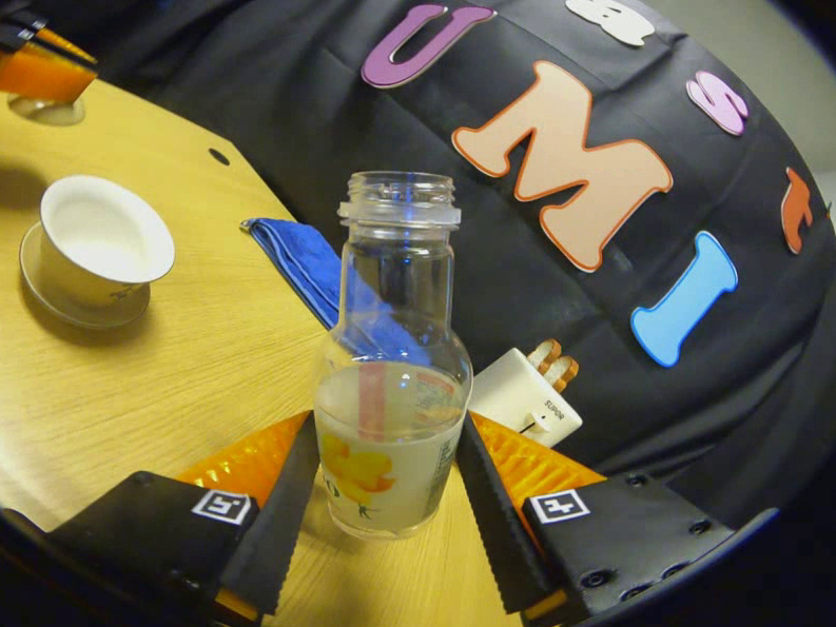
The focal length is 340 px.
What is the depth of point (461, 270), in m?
0.543
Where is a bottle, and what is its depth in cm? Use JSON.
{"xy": [394, 365], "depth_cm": 8.8}
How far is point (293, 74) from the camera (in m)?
0.596
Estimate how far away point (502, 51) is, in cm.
49.9
